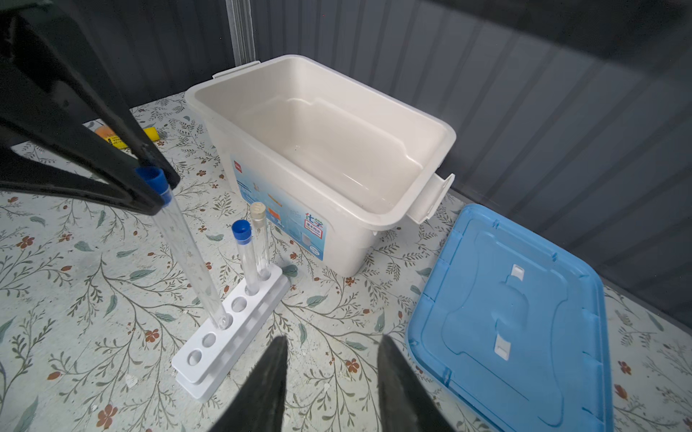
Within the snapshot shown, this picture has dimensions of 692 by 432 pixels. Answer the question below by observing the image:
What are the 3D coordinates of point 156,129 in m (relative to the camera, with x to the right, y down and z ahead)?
(-0.391, -0.167, 0.537)

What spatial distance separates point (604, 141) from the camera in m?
0.370

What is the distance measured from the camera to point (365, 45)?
1.722ft

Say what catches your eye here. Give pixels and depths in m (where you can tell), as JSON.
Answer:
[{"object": "narrow white rack", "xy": [228, 336], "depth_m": 0.266}, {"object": "cork-stoppered tube", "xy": [260, 239], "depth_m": 0.256}, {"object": "clear blue-capped test tube", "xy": [187, 254]}]

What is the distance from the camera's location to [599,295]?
39.6 cm

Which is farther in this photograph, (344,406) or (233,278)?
(233,278)

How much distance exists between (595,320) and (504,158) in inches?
11.03

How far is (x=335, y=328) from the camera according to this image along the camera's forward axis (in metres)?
0.330

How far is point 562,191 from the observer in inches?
17.14

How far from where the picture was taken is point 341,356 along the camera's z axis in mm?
311

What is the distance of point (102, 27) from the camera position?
0.498 m

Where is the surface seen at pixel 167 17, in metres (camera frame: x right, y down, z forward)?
(-0.394, -0.431, 0.575)

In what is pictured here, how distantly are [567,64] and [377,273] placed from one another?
40.2cm

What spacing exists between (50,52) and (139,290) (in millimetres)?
320

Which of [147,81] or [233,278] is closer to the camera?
[233,278]

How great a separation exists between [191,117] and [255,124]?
250 millimetres

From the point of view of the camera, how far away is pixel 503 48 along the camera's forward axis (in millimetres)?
388

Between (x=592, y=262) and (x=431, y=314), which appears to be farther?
(x=592, y=262)
